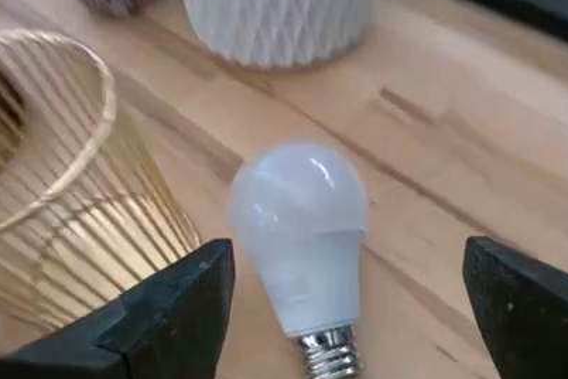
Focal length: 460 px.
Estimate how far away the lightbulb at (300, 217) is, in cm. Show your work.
Physical size: about 7.9 cm
Opposite edges: (300, 143), (300, 352)
Size in pixels = 352 - 143 = 209 px
Distance = focal length * physical size / size in pixels = 460 * 7.9 / 209 = 17.4 cm
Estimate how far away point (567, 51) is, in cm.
26.0
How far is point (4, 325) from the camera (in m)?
0.200
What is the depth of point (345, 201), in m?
0.175
